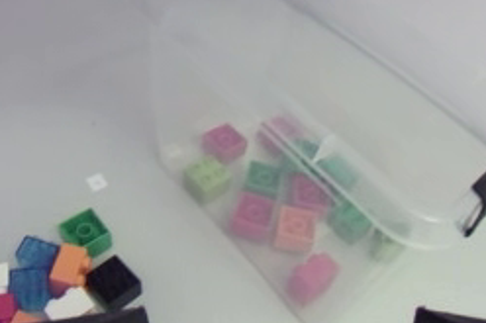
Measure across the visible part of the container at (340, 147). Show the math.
Actual size: about 23.1 cm
Edge pixels: (198, 203), (402, 23)
Apparent size = sqrt((402 - 198)^2 + (203 - 23)^2) = 272 px
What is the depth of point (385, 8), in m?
0.349
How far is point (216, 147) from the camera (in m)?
0.314
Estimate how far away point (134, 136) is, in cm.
43.4
